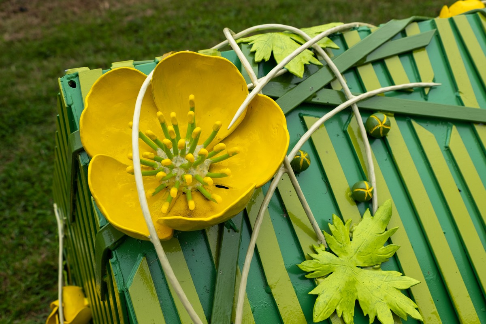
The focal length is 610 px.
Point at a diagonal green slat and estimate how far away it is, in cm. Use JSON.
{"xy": [340, 65], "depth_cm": 107.1}
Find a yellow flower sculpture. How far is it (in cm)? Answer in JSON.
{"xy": [180, 145], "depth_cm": 83.9}
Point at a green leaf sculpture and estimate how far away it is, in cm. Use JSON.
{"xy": [288, 46], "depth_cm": 105.1}
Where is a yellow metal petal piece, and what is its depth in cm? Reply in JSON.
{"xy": [204, 87], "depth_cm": 91.6}
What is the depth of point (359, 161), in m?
1.024
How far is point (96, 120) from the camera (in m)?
0.873
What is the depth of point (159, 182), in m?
0.878
